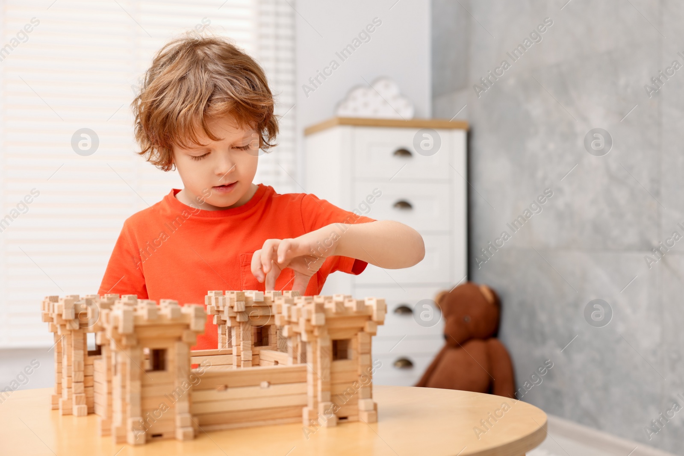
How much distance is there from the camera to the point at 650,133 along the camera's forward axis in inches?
86.3

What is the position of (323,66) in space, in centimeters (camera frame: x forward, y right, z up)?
(332, -9, 80)

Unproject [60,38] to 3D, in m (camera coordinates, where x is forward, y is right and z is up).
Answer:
(2.99, -1.26, 0.85)

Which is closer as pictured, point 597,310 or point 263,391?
point 263,391

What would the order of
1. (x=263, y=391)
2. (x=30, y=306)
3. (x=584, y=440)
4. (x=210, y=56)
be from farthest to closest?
(x=30, y=306) → (x=584, y=440) → (x=210, y=56) → (x=263, y=391)

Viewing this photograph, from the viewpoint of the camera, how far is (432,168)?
3.06 m

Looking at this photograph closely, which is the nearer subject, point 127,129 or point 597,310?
point 597,310

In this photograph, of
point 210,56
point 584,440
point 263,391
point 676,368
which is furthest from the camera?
point 584,440

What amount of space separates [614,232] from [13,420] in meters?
2.05

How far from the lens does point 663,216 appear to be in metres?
2.14

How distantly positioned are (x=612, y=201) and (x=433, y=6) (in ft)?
5.42

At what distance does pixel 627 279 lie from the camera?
2285 mm

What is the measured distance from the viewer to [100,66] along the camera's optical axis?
3037 millimetres

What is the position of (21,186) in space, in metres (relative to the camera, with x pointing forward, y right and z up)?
(2.91, -1.39, 0.18)

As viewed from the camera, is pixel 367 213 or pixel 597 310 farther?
pixel 367 213

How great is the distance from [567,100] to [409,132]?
72cm

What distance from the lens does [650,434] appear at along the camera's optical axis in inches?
86.4

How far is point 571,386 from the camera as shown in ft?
8.36

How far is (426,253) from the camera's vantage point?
307 centimetres

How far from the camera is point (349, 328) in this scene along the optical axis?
0.78m

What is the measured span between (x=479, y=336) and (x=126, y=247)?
1.87 metres

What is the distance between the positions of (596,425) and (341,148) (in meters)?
1.50

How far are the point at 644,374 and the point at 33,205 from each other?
2506mm
